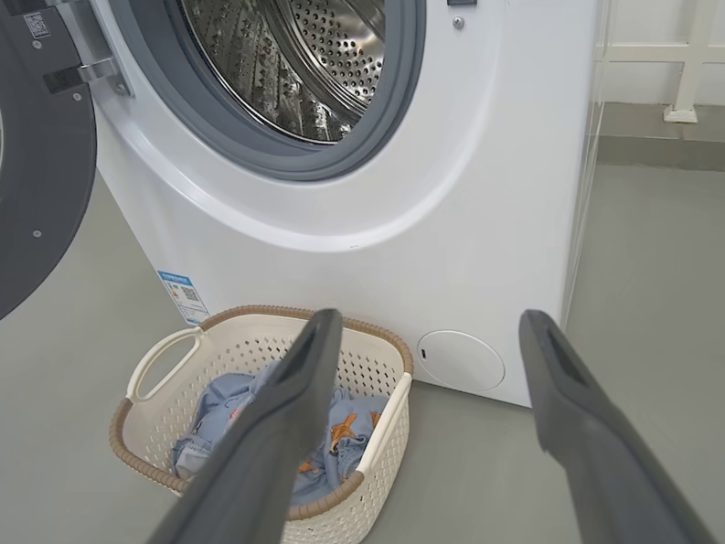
* **white railing position in the image:** (691, 59)
